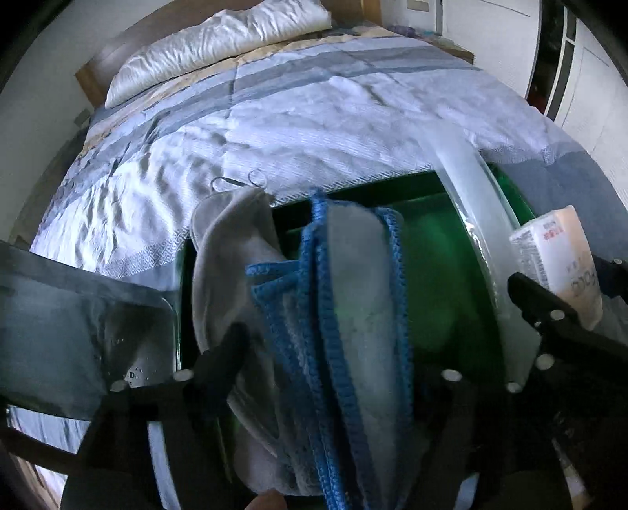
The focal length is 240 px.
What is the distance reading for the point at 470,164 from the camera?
0.538ft

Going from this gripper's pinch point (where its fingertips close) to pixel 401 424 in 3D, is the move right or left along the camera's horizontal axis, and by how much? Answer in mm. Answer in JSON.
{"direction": "right", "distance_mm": 34}

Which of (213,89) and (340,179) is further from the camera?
(213,89)

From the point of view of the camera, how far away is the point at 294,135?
0.887 ft

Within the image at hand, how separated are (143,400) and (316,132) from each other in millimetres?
303

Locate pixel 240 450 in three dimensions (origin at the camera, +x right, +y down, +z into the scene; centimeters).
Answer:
(-5.1, 12.6, 12.4)

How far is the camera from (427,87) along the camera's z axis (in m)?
0.31

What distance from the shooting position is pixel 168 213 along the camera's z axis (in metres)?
0.25

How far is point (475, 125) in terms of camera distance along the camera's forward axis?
0.24m

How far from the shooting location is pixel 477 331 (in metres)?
0.14

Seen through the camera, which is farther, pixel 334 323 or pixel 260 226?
pixel 260 226

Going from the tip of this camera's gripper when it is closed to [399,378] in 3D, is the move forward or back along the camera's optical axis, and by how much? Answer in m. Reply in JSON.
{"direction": "back", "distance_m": 0.053}

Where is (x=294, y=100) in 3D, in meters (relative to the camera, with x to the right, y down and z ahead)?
(-0.034, -0.276, 0.332)

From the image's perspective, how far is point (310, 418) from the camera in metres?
0.08

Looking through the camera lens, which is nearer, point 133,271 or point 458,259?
point 458,259

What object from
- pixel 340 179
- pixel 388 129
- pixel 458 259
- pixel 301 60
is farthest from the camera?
pixel 301 60

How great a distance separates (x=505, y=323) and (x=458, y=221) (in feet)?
0.31

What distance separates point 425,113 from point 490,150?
108mm

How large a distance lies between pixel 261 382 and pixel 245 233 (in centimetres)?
9.8

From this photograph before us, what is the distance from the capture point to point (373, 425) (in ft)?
0.24

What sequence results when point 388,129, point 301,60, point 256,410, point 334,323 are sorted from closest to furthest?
point 334,323 → point 256,410 → point 388,129 → point 301,60

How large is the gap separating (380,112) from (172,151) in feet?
1.12

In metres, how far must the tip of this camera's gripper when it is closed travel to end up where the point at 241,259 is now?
0.06

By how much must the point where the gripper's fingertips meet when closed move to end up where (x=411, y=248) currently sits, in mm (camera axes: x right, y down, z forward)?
(74, -49, 46)

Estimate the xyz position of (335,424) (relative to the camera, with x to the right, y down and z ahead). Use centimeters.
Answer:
(0.7, 5.7, 7.5)

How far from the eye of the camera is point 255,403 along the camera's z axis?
0.11m

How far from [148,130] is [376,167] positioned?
606 millimetres
